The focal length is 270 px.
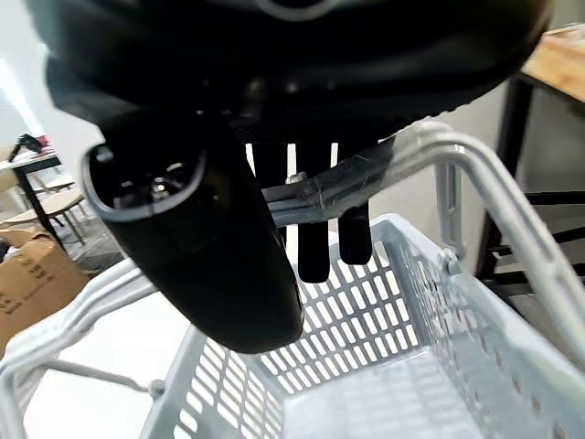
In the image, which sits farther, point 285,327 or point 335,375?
point 335,375

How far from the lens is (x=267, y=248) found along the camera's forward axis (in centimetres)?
6.8

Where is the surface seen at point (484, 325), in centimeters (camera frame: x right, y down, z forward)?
(11.6, 5.7, 16.4)

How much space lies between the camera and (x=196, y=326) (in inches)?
2.86

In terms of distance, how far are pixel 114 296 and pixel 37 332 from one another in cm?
8.2

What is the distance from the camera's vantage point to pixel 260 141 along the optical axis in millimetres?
77

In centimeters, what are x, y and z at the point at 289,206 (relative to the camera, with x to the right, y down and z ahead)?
(-0.1, -0.8, 9.3)

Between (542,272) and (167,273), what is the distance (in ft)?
0.357

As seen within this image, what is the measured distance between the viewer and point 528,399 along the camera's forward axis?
6.06 inches

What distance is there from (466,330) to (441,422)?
6.21 inches

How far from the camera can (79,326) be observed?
0.386ft

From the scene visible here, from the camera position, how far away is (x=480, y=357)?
18.8 cm

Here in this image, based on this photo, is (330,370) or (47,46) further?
(330,370)

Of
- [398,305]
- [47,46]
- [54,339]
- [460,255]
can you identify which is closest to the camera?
[47,46]

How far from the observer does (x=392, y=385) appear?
32.6cm

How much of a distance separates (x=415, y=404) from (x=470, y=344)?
0.523 feet

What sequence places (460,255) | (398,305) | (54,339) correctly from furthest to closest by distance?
(398,305) > (460,255) > (54,339)

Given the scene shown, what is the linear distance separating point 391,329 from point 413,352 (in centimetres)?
3.7

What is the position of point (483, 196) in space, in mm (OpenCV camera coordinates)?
(69, -12, 100)

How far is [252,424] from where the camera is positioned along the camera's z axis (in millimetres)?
306

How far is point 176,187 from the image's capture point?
2.12 inches

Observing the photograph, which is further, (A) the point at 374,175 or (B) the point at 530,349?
(B) the point at 530,349

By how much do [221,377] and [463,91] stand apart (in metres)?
0.311
